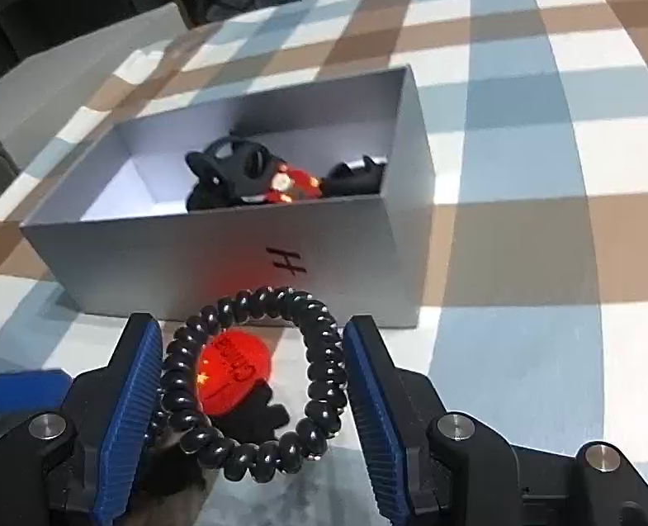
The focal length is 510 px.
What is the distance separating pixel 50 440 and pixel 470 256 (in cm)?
17.9

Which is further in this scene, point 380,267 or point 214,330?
point 380,267

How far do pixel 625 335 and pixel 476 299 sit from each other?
62mm

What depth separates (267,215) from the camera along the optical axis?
0.550 feet

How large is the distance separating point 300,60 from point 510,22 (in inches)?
7.45

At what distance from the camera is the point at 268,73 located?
0.43 meters

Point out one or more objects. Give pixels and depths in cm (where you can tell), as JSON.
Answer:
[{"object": "open grey box", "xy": [240, 238], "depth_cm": 18.0}, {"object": "black coiled bracelet", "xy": [253, 386]}]

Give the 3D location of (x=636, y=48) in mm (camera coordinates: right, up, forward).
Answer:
(224, 137, 283)

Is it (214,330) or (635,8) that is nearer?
(214,330)

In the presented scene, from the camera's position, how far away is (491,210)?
0.23 m

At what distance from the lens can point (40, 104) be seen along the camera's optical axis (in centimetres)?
47.3

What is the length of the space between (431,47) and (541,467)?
360 millimetres

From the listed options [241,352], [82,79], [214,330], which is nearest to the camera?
[214,330]

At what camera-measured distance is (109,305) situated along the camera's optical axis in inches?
9.59

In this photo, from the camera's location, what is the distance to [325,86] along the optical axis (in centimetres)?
23.1

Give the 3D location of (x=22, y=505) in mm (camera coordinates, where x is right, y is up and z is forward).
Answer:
(-40, -36, 56)

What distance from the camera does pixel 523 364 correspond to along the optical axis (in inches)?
6.60

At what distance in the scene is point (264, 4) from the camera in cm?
177.5
